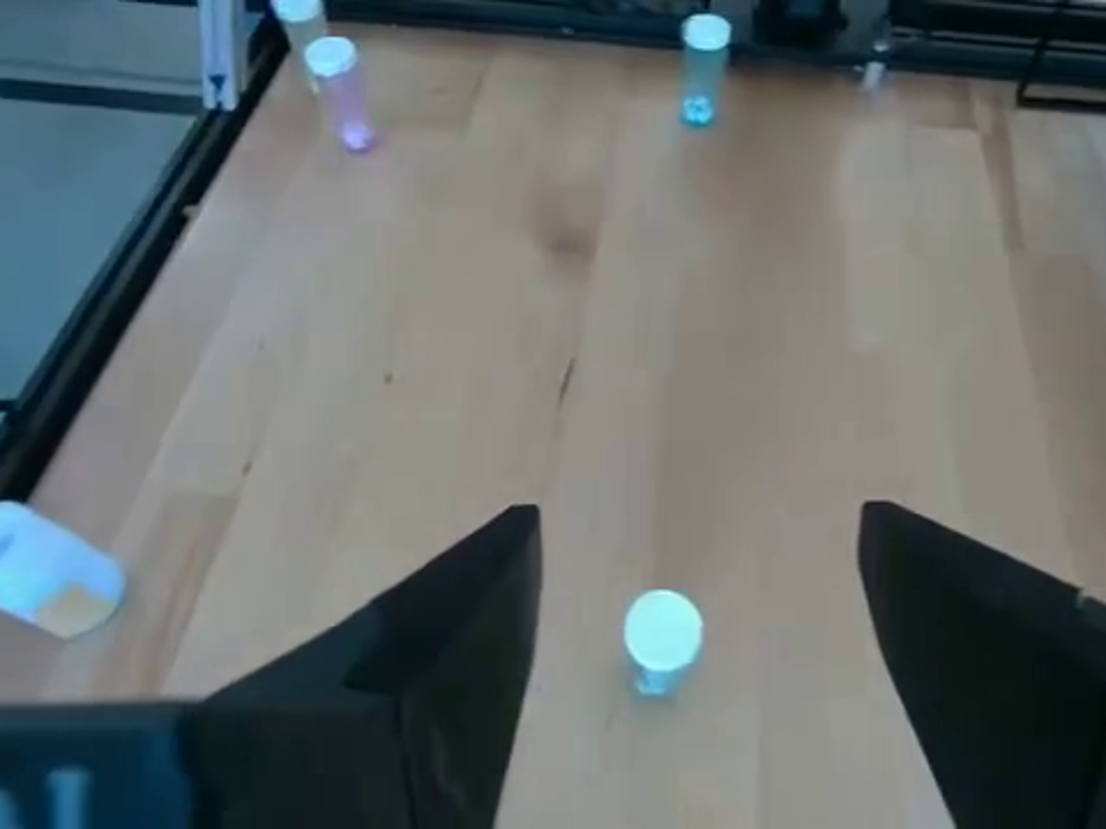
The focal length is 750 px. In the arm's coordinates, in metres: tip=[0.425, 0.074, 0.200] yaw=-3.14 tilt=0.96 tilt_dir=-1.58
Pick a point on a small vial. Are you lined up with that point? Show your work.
Small vial: at (332, 56)
Going straight down, the gripper lands at: (668, 766)
Offset right in the picture ≈ -0.188 m
Offset up in the picture ≈ 0.352 m
Picture right, in the arm's axes = (cos(yaw), sin(yaw)) = (cos(-3.14), sin(-3.14)) = (-1.000, -0.002)
Picture up, in the arm's axes = (-sin(yaw), cos(yaw)) = (0.002, -1.000)
Move = offset right × picture right + offset up × picture up = -0.188 × (-1.000, -0.002) + 0.352 × (0.002, -1.000) = (0.189, -0.352) m
Target = tip + move = (0.425, 0.074) + (0.189, -0.352) = (0.614, -0.278) m
Distance to move = √(0.189² + (-0.352)²) = 0.400 m
Lined up (within 0.02 m)? 0.400 ≥ 0.02, so no
